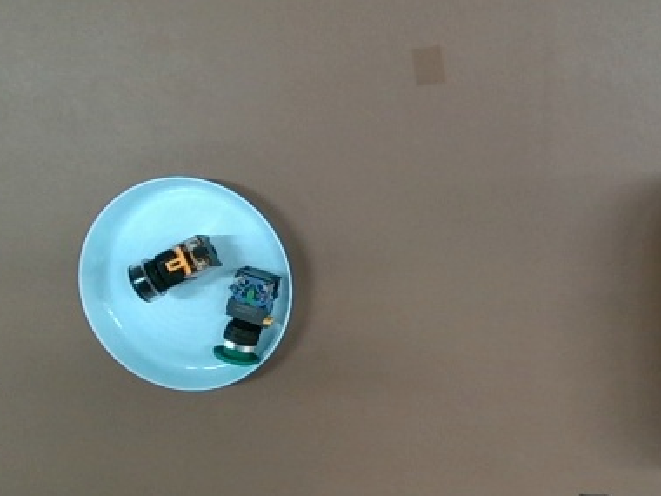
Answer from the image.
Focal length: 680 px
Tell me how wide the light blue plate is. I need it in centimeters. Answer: 18.4
